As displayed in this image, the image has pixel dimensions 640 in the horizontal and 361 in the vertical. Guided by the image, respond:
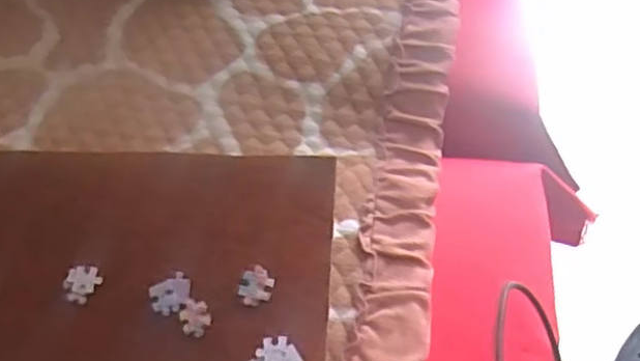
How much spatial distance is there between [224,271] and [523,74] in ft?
1.269

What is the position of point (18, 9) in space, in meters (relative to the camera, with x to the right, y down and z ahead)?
(-0.322, -0.181, 0.724)

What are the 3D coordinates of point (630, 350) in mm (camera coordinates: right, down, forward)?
(389, 212, 844)

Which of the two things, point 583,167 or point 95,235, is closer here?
point 95,235

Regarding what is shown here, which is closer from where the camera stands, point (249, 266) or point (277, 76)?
point (249, 266)

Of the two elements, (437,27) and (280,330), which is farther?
(437,27)

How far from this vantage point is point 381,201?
0.584 metres

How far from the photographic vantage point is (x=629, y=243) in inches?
58.82

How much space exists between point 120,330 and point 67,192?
0.134 m

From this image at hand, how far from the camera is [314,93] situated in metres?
0.667

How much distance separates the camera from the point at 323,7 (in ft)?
2.349

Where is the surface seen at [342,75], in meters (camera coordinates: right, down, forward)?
(0.022, -0.104, 0.667)

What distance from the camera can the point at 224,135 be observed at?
2.118 ft

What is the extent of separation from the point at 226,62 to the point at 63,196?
213mm

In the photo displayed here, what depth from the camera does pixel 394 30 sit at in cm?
69.1

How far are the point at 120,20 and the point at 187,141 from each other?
0.562 feet

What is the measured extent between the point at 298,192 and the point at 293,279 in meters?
0.071

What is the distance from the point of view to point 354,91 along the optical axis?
2.171ft

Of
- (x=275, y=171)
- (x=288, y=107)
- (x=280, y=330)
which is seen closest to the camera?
(x=280, y=330)

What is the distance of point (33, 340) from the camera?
0.519m

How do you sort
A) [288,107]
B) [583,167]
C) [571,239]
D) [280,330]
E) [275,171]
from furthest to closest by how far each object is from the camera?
1. [583,167]
2. [571,239]
3. [288,107]
4. [275,171]
5. [280,330]

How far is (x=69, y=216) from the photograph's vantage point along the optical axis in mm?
565

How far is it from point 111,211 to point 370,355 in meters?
0.243
